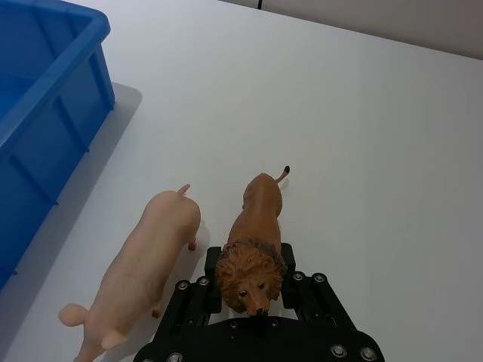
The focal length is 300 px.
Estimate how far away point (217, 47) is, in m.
0.325
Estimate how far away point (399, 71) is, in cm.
34.1
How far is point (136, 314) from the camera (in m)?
0.137
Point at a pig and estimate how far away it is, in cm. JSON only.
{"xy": [147, 264], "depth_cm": 14.4}
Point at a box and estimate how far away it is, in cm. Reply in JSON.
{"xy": [75, 105], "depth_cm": 20.0}
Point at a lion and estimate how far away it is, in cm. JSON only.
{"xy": [255, 227], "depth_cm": 15.4}
